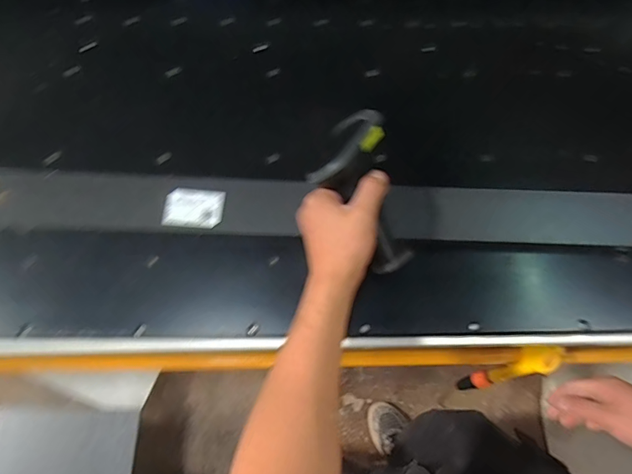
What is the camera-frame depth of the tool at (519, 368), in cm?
66.8
